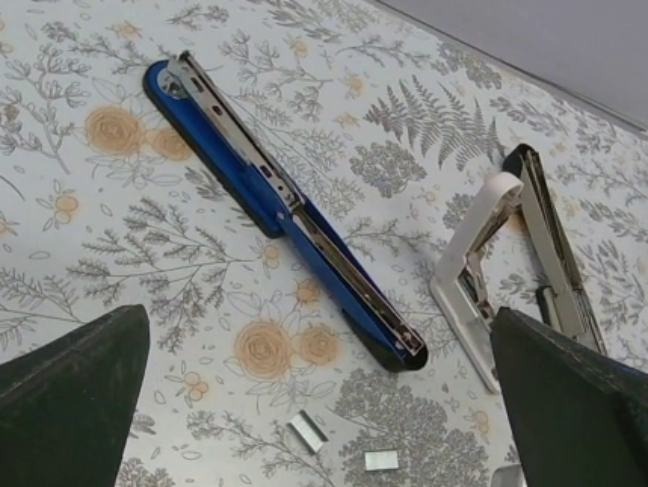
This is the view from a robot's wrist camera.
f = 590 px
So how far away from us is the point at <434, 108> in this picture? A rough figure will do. 563 mm.
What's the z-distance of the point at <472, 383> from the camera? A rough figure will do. 455 mm.
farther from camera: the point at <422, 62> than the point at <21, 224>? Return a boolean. True
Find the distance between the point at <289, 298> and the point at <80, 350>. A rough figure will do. 307 mm.
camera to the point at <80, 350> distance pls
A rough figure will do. 112 mm.
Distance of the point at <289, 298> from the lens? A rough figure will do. 418 mm.
